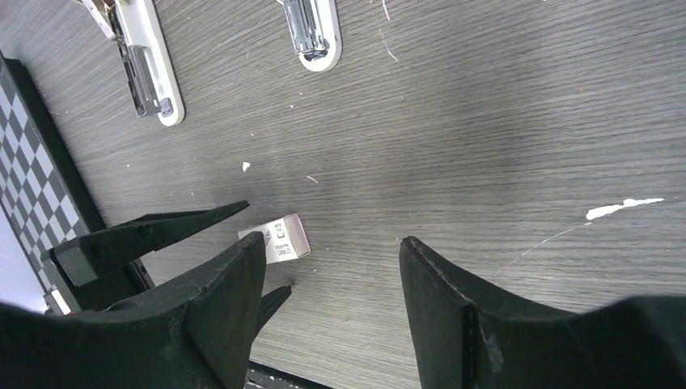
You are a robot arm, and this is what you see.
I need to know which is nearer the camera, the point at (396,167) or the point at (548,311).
That's the point at (548,311).
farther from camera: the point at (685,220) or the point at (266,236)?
Looks like the point at (266,236).
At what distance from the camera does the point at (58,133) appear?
Estimated at 17.6 in.
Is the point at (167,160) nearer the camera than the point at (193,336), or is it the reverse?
The point at (193,336) is closest.
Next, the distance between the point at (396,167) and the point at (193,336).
Around 6.0 in, point to point.
